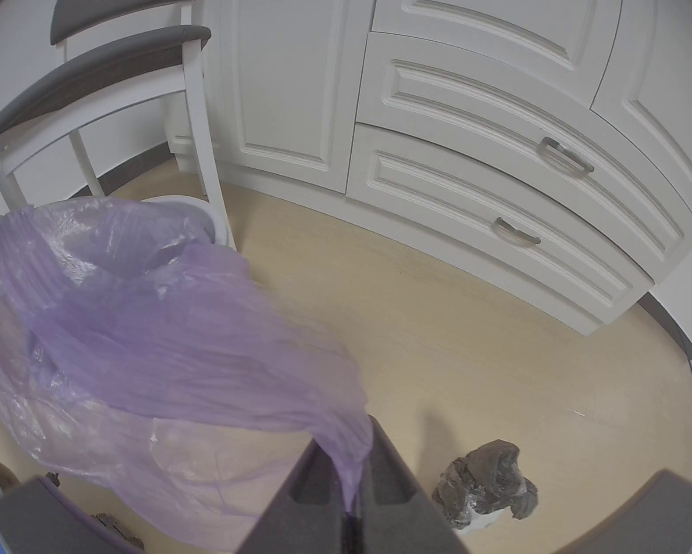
Prompt: the surface at <445, 310> further than 100 cm from cam
Response: no

Prompt: Can you tell me whether the surface at <370, 330> or the surface at <374, 264> is closer to the camera?
Response: the surface at <370, 330>

Prompt: Can you see whether the surface at <415, 234> or the surface at <493, 390> is farther from the camera?
Response: the surface at <415, 234>

Prompt: please estimate depth for the surface at <479, 234>
(in cm) Round it.
Response: 46 cm

Prompt: In this picture, how far from the camera is the surface at <486, 227>? (in cm) Round it.
Response: 44 cm

